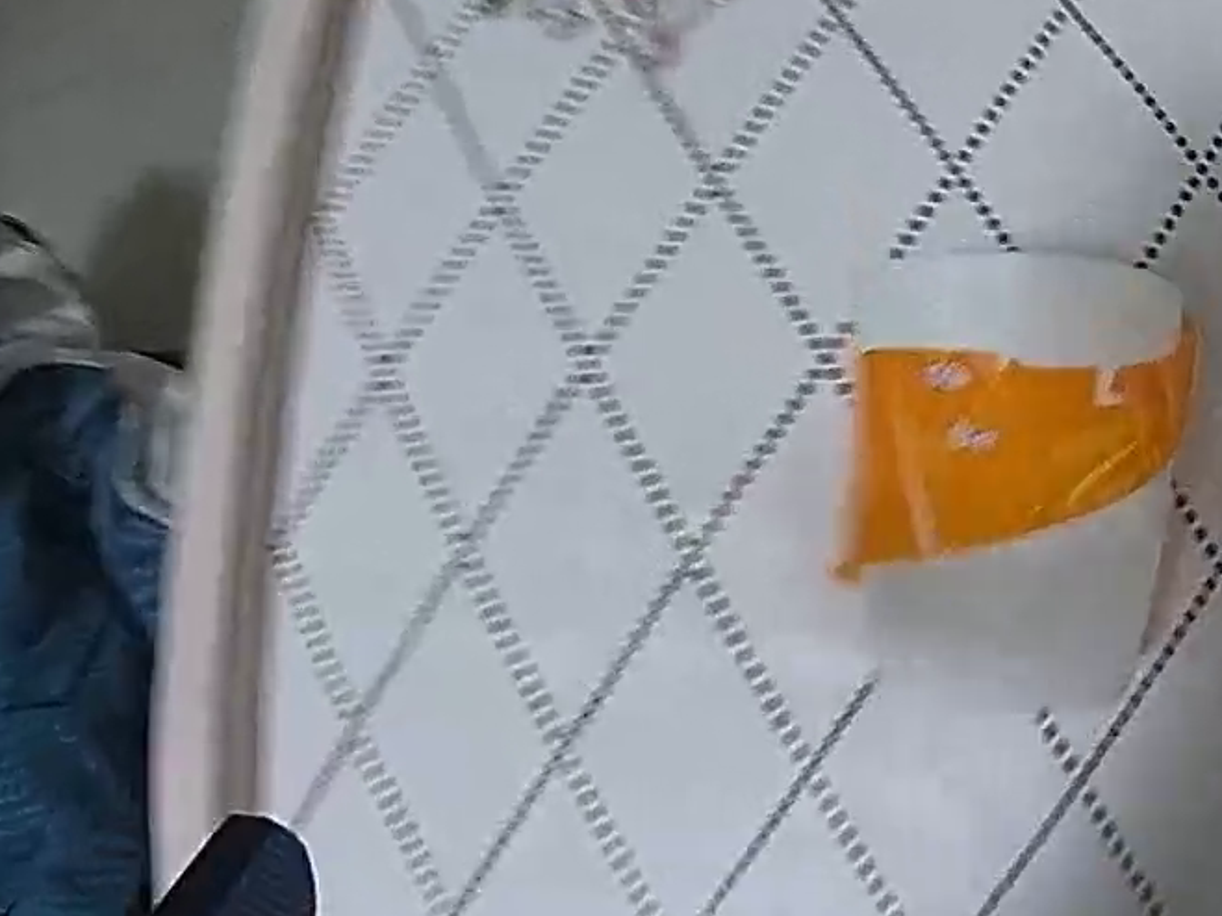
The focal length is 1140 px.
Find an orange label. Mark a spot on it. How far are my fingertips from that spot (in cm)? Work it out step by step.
Where the fingertips would meet: pixel (770, 788), depth ≈ 13.1 cm
Orange label: pixel (972, 447), depth ≈ 22.4 cm
Ahead = object depth - fingertip depth = 22.4 - 13.1 = 9.3 cm
Right of the fingertips ≈ 4.0 cm
Down from the fingertips ≈ -4.3 cm
Total distance = √(ahead² + right² + down²) = √(9.3² + 4.0² + (-4.3)²) = 11.0 cm
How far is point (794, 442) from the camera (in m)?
0.308
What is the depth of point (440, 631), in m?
0.324
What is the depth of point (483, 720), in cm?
31.6
